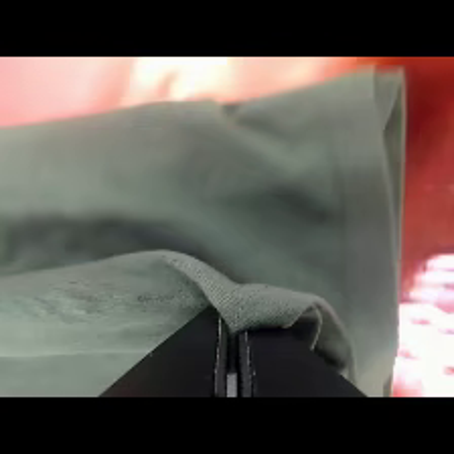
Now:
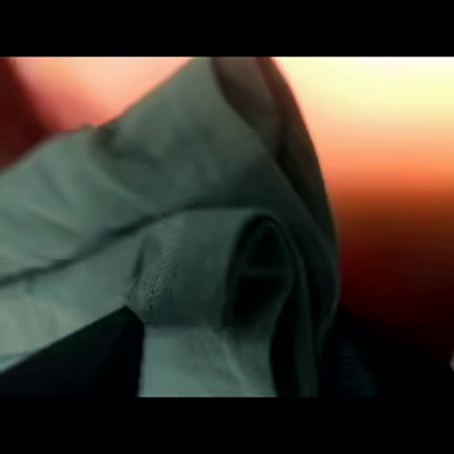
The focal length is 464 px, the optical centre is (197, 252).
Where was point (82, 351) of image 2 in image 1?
on the gripper
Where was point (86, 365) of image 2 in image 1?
on the gripper
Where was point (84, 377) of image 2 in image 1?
on the gripper
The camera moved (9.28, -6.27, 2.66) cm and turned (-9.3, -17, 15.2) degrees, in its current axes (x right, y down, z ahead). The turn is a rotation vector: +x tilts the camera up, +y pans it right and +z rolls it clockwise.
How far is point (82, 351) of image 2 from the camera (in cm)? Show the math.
Same point in image 1: it moves with the camera, so can't triangulate
Estimated depth ~ 12.7 cm
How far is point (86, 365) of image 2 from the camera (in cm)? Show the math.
Same point in image 1: it moves with the camera, so can't triangulate
Estimated depth ~ 12.5 cm
